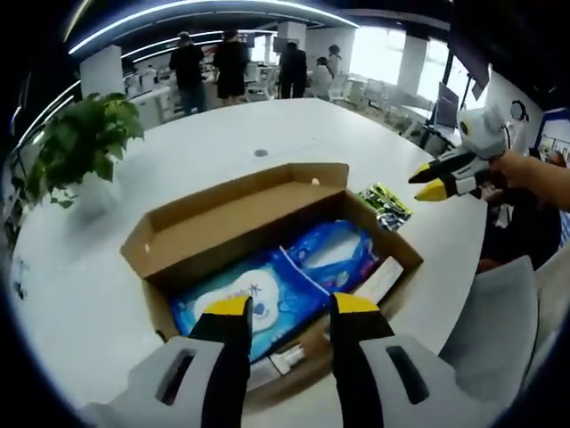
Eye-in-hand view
(1) Find out if the spot at pixel (x=378, y=90) is farther than 310 in from the camera
Answer yes or no.
Solution: No.
(2) Give an estimate of the distance between the spot at pixel (x=378, y=90) and the spot at pixel (x=267, y=339). In inches, please. Leave out the unit.
Solution: 201.2
(3) Looking at this photo, what's the depth of the spot at pixel (x=267, y=339) (inches)? Leave out the unit.
Solution: 6.7
(4) Camera-to-spot at pixel (x=345, y=224) range (inches)? Leave out the unit.
Solution: 10.7
(5) I want to know how far the spot at pixel (x=166, y=316) is from the camera. In inches, please. Leave out the unit.
Solution: 5.8
(6) What's the distance to the spot at pixel (x=373, y=301) from the camera position (inches)? Leave out the unit.
Solution: 6.9
(7) Give me the range from the camera to the spot at pixel (x=351, y=248). In inches, please. Leave out the unit.
Solution: 9.4
(8) is the camera less than 30 in away from the spot at pixel (x=326, y=169)
Answer yes or no.
Solution: Yes.
